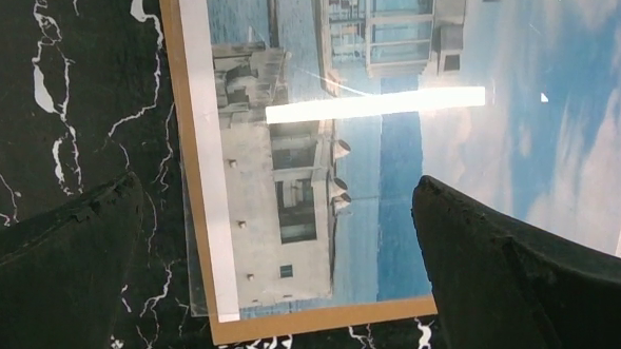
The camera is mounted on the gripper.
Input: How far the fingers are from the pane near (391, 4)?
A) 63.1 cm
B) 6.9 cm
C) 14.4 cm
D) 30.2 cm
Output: C) 14.4 cm
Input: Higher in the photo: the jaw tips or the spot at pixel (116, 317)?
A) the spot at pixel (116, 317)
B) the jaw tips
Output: B) the jaw tips
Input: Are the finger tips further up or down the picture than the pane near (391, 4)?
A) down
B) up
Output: A) down
